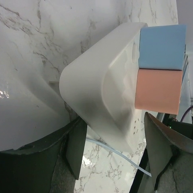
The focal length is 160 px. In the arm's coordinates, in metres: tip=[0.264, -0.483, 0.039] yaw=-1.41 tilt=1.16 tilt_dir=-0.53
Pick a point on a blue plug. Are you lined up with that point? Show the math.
Blue plug: pixel (163, 46)
Spot straight below the gripper: (115, 116)
Gap right in the image ≈ 0.029 m
Gap up in the image ≈ 0.065 m
Image right, in the arm's axes = (cos(yaw), sin(yaw)) = (cos(-1.41), sin(-1.41)) = (0.160, -0.987)
Image up, in the arm's axes = (-sin(yaw), cos(yaw)) = (0.987, 0.160)
Move = gap right × image right + gap up × image up = 0.029 × (0.160, -0.987) + 0.065 × (0.987, 0.160) = (0.069, -0.018) m
Goal = tip + move = (0.264, -0.483) + (0.069, -0.018) = (0.333, -0.501) m
Length of the move = √(0.069² + (-0.018)²) = 0.071 m
Lined up (within 0.02 m)? 0.071 ≥ 0.02, so no
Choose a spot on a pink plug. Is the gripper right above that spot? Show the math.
Pink plug: pixel (159, 90)
Spot straight below the gripper: (115, 116)
Gap right in the image ≈ 0.028 m
Gap up in the image ≈ 0.024 m
Image right, in the arm's axes = (cos(yaw), sin(yaw)) = (cos(-1.41), sin(-1.41)) = (0.160, -0.987)
Image up, in the arm's axes = (-sin(yaw), cos(yaw)) = (0.987, 0.160)
Move = gap right × image right + gap up × image up = 0.028 × (0.160, -0.987) + 0.024 × (0.987, 0.160) = (0.028, -0.024) m
Goal = tip + move = (0.264, -0.483) + (0.028, -0.024) = (0.292, -0.507) m
Length of the move = √(0.028² + (-0.024)²) = 0.037 m
Lined up (within 0.02 m)? 0.037 ≥ 0.02, so no
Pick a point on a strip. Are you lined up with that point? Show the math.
Strip: pixel (98, 92)
Spot straight below the gripper: (115, 116)
Gap right in the image ≈ -0.052 m
Gap up in the image ≈ 0.027 m
Image right, in the arm's axes = (cos(yaw), sin(yaw)) = (cos(-1.41), sin(-1.41)) = (0.160, -0.987)
Image up, in the arm's axes = (-sin(yaw), cos(yaw)) = (0.987, 0.160)
Move = gap right × image right + gap up × image up = -0.052 × (0.160, -0.987) + 0.027 × (0.987, 0.160) = (0.018, 0.056) m
Goal = tip + move = (0.264, -0.483) + (0.018, 0.056) = (0.282, -0.427) m
Length of the move = √(0.018² + 0.056²) = 0.059 m
Lined up (within 0.02 m)? 0.059 ≥ 0.02, so no
